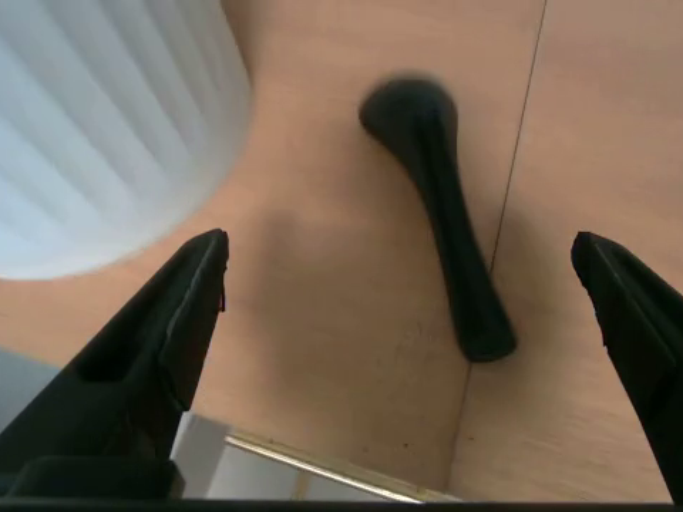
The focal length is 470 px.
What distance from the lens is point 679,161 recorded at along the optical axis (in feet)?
0.753

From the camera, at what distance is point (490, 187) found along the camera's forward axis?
234 mm

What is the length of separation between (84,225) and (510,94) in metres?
0.228

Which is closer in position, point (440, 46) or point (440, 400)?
point (440, 400)

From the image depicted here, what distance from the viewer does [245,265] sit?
0.713 ft

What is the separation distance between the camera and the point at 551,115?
0.832 ft

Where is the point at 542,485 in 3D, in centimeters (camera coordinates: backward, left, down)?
(-17.5, -7.8, 8.9)

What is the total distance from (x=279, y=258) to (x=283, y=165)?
0.169ft

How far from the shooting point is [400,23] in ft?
0.917

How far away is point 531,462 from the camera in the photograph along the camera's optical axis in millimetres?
178

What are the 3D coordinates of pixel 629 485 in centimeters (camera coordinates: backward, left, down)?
(-17.3, -11.2, 8.9)

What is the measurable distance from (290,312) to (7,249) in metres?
0.113

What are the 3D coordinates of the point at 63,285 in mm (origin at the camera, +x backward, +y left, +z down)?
(-215, 124, 13)

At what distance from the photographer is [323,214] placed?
22.7 centimetres

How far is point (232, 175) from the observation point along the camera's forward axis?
0.238 meters

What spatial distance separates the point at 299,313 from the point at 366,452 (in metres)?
0.064

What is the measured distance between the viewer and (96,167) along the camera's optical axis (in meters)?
0.182

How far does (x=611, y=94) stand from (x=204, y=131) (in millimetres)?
225

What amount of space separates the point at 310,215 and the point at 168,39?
0.094 m

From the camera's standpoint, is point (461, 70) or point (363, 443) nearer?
point (363, 443)

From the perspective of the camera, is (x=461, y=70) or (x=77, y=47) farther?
(x=461, y=70)
